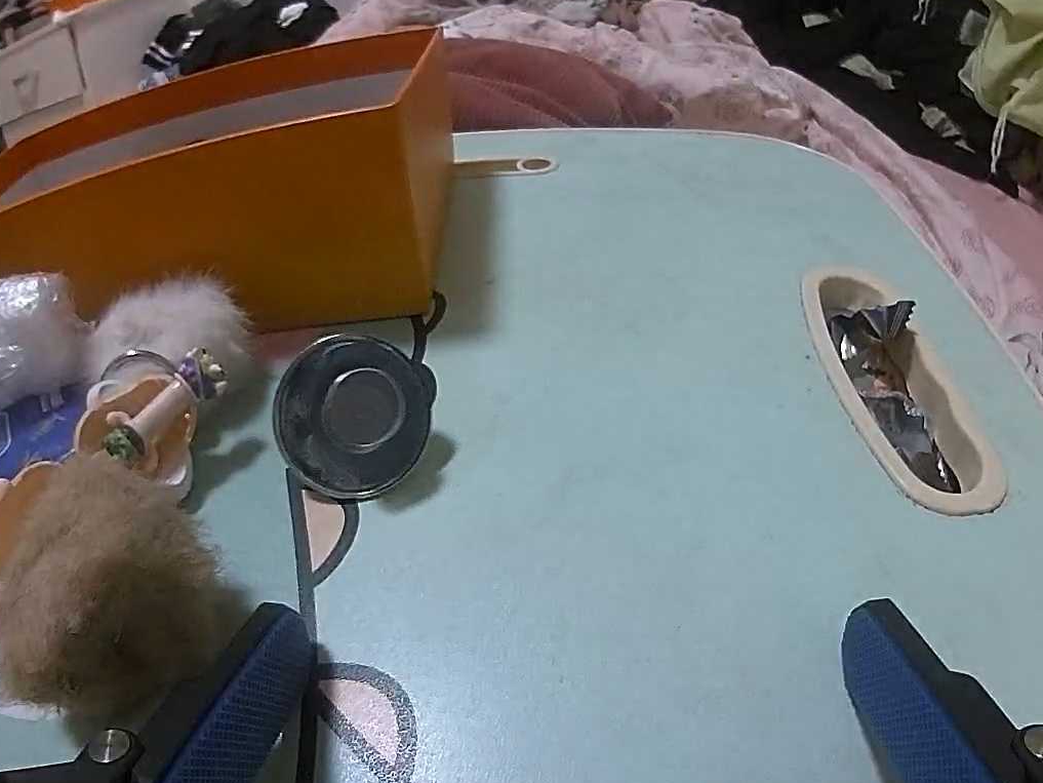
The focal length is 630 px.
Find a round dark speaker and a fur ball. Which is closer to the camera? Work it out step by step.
Round dark speaker: at (354, 428), depth ≈ 13.8 cm
Fur ball: at (92, 591), depth ≈ 7.6 cm
Depths: 7.6 < 13.8
Closer to the camera: fur ball
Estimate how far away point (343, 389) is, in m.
0.139
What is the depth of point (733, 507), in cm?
13.7
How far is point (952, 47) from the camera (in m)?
0.785
